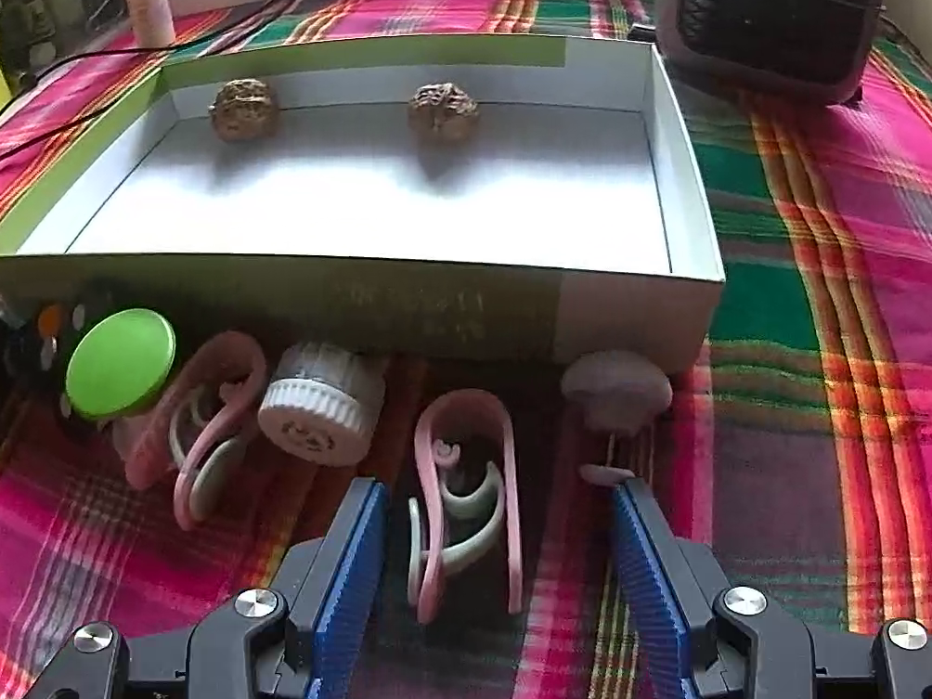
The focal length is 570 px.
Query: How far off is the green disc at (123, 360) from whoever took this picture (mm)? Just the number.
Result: 118
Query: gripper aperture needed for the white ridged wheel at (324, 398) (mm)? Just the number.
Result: 25
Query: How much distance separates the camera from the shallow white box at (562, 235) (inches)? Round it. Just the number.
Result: 7
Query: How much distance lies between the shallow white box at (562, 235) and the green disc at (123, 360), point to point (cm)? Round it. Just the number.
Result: 13
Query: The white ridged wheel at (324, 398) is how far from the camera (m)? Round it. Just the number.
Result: 0.12
